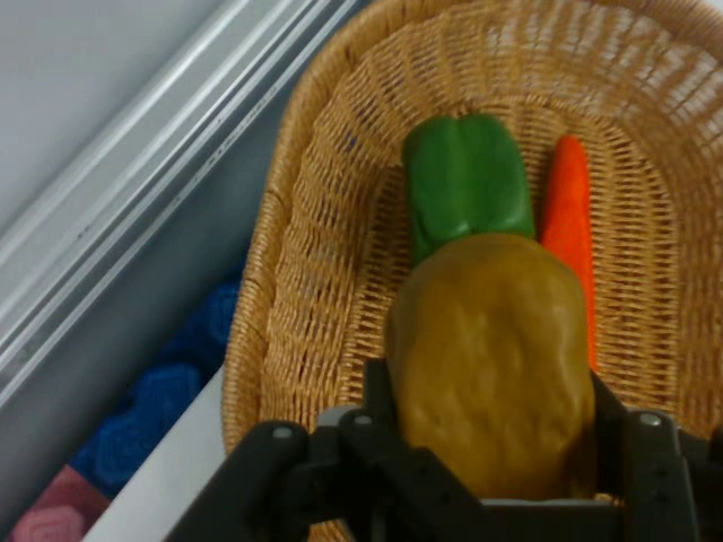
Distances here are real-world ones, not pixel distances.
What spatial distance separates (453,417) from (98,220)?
0.990 ft

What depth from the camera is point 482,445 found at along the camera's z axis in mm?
147

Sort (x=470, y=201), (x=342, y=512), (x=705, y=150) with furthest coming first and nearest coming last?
1. (x=705, y=150)
2. (x=470, y=201)
3. (x=342, y=512)

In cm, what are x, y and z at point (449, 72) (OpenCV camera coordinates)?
(5.0, -11.4, 39.6)

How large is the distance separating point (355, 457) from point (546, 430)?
45mm

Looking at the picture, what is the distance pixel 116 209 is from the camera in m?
0.396

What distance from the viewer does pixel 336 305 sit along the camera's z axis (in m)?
0.364

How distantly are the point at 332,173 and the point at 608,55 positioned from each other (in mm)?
167

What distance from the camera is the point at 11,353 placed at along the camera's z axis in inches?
14.92

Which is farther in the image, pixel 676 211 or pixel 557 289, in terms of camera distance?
pixel 676 211

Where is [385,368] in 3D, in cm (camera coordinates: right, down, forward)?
(0.6, 2.4, 16.7)

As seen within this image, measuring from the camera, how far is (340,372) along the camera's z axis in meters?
0.353

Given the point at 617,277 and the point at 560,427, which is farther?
the point at 617,277

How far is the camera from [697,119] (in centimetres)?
37.0

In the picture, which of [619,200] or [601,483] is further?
[619,200]

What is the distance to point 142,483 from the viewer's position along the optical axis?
1.157 feet

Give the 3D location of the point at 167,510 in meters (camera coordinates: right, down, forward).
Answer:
(-0.098, 0.122, 0.348)

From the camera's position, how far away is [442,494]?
0.340 feet

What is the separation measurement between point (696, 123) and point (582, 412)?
28.3 cm

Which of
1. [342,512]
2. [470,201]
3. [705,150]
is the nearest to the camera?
[342,512]

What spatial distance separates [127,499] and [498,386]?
26.7 cm

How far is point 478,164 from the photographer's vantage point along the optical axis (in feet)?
1.074

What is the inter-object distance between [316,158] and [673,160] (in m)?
0.196
